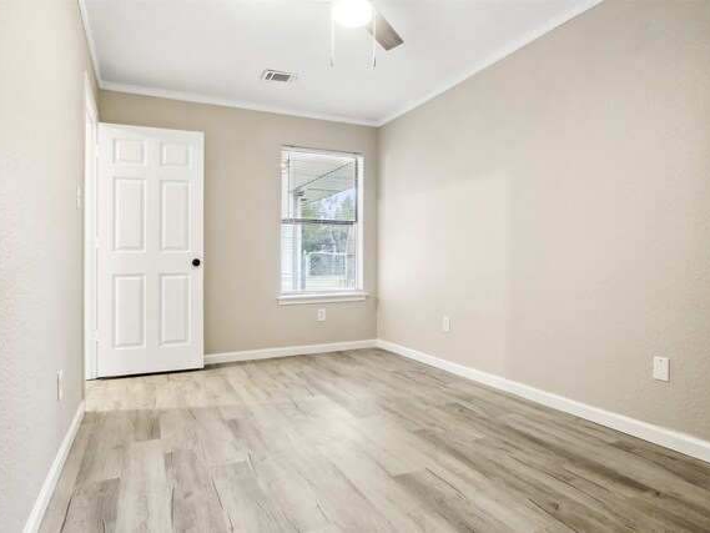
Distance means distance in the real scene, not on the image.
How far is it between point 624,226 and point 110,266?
3603 mm

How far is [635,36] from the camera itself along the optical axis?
8.02 feet

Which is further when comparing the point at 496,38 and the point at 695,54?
the point at 496,38

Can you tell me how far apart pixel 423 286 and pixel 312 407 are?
1.68m

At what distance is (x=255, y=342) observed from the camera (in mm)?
4317

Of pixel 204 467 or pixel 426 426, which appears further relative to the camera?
pixel 426 426

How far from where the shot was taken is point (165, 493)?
6.00 ft

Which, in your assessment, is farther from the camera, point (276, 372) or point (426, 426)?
point (276, 372)

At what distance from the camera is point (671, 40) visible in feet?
7.53

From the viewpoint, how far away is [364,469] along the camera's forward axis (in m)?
2.06

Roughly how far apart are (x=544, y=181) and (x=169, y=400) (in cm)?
285

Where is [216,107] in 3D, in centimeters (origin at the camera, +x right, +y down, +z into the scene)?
(-126, -144, 417)

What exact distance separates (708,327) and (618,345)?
450 mm

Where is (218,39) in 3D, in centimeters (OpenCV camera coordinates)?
(-91, -152, 305)

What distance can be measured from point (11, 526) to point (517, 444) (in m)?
2.08

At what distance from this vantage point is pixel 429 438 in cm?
241

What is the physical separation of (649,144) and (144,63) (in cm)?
335

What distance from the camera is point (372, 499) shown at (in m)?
1.80

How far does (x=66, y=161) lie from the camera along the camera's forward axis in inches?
86.2

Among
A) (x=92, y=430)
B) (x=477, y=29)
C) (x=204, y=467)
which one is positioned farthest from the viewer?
(x=477, y=29)

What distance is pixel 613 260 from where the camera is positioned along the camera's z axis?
8.40ft

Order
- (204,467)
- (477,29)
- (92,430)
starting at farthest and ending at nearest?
(477,29), (92,430), (204,467)

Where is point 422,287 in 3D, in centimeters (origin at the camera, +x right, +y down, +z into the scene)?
(61, 19, 417)
